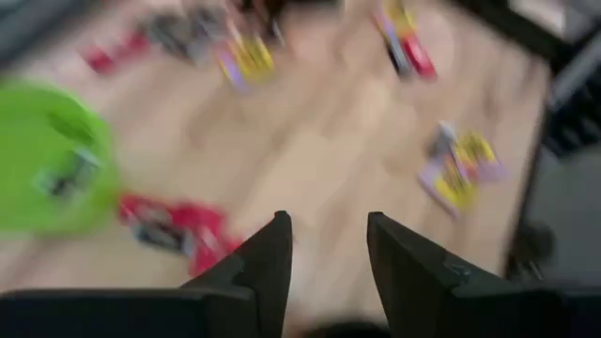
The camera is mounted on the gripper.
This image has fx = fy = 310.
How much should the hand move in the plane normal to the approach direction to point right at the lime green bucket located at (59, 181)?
Left by 12 inches, down by 3 inches.
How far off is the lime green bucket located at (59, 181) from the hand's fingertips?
Approximately 15 inches.
